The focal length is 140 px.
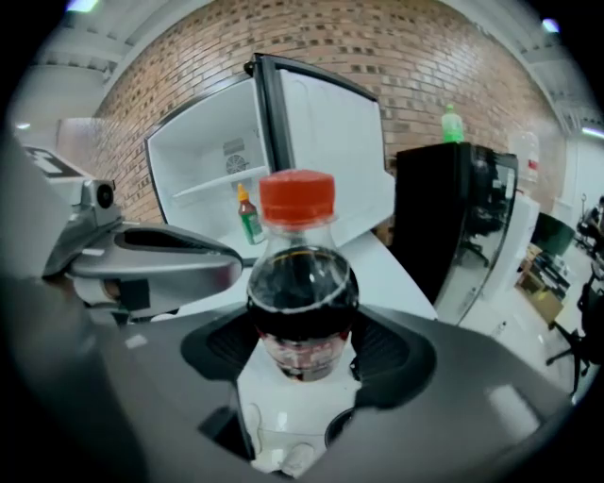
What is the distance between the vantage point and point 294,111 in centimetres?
20.8

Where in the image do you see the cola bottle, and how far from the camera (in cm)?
[299,291], 5.7 cm

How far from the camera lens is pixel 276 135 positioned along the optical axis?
0.208 meters

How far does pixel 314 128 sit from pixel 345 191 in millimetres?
162

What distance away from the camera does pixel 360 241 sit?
0.443 meters

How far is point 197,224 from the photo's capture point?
18.10 inches

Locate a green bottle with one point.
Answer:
[451,124]

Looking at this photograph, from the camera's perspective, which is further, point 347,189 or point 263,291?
point 347,189

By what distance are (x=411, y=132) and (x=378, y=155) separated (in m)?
0.415

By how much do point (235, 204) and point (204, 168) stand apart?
0.654 feet

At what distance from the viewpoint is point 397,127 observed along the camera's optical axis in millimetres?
506

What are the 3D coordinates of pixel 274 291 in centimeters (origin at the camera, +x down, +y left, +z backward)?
(2.5, 1.4, -6.1)

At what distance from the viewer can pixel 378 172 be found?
39.2cm

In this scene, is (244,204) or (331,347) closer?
(331,347)

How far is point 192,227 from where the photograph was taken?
432mm

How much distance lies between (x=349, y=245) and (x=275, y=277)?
0.401 meters

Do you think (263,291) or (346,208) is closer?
(263,291)

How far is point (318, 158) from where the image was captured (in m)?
0.278

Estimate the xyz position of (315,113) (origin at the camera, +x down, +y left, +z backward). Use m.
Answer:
(-0.257, -0.023, -0.243)
